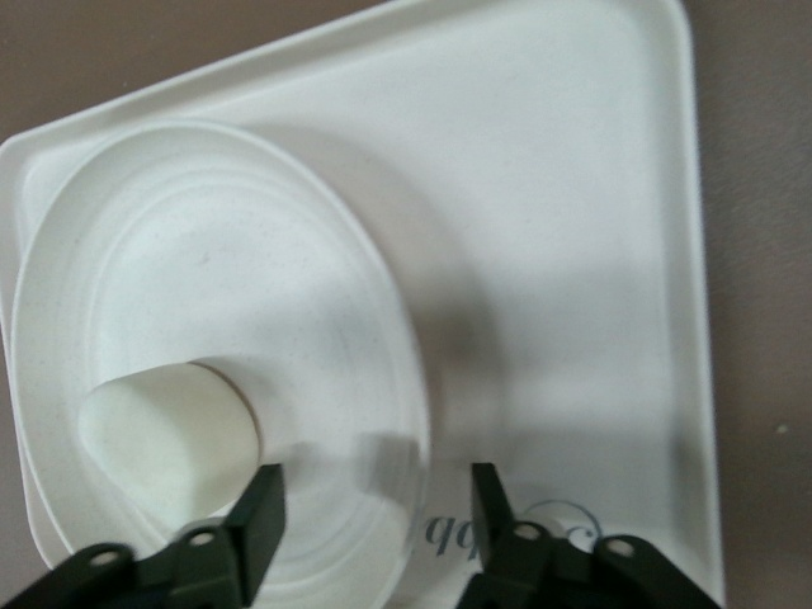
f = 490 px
> For a straight-on approach to the plate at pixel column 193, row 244, what lateral and vertical repositioning does the gripper need first? Measure in centimeters.
7.6 left, 8.0 up
> With 8 centimetres more along my pointing direction, would I still be short of the plate? (Y/N)
N
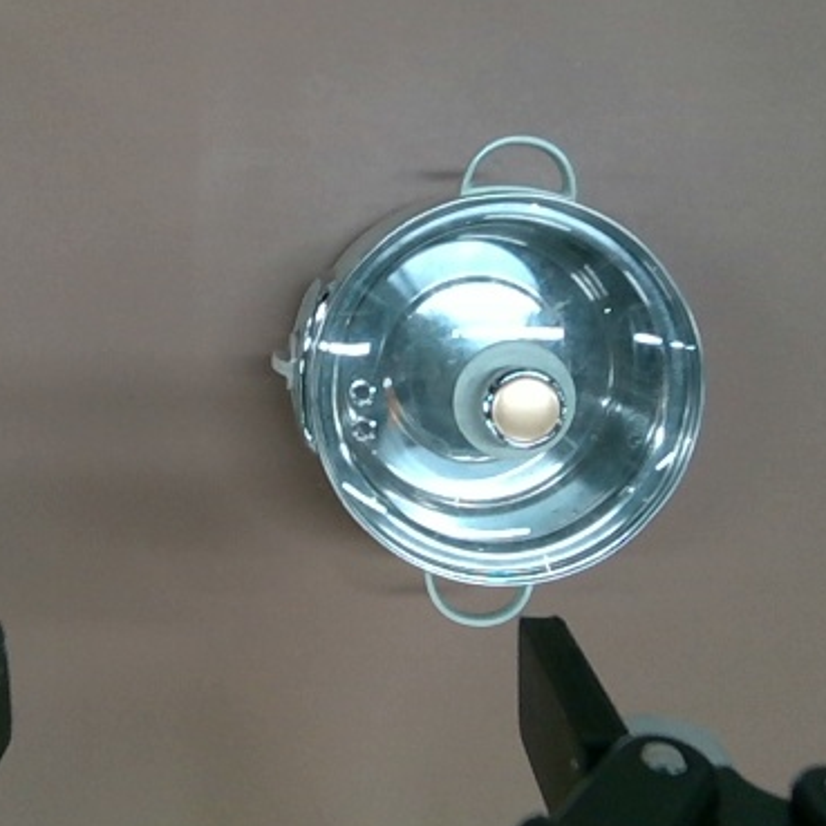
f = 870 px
> With 13 centimetres more along my pointing direction, would I still be short of the pot at pixel column 491, row 365? (Y/N)
Y
